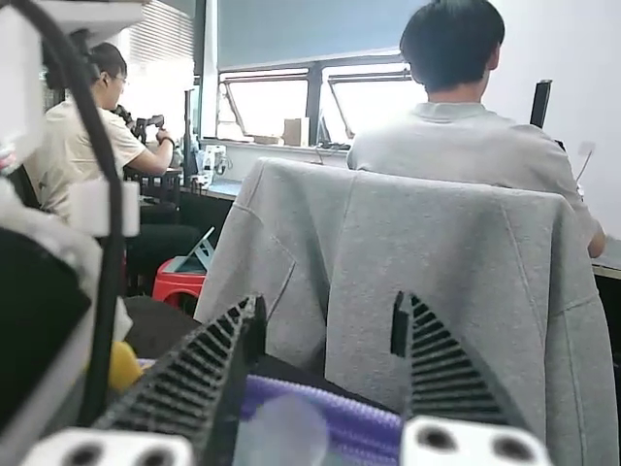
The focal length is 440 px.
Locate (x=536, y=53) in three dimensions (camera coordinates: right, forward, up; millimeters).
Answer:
(900, 1726, 687)

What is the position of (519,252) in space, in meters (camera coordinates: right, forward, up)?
(0.215, 0.444, -0.023)

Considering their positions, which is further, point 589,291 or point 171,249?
point 171,249

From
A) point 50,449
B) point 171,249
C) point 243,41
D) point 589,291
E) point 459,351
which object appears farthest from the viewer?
point 243,41

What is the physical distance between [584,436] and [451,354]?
45.3 cm

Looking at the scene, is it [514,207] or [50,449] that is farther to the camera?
[514,207]

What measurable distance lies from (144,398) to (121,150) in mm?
1599

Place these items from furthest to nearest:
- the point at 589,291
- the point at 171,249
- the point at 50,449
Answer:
1. the point at 171,249
2. the point at 589,291
3. the point at 50,449

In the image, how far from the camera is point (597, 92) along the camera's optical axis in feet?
5.252

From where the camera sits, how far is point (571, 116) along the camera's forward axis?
1664 millimetres

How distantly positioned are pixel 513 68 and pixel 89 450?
2.044m

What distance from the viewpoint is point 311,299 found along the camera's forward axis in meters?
0.563

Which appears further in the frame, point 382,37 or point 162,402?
point 382,37

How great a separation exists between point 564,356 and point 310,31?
7.995 feet

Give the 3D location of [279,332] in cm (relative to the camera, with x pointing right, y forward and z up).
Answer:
(-3.3, 55.7, -13.0)

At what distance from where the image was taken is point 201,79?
306.4 cm

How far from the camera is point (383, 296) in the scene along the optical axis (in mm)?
491

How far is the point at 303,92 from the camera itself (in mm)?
2415

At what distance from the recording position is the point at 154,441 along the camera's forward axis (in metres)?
0.073

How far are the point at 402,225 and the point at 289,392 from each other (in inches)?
14.75

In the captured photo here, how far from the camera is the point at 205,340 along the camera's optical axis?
0.106 meters

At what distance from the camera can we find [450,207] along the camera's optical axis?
1.492 ft

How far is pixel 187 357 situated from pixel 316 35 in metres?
2.646
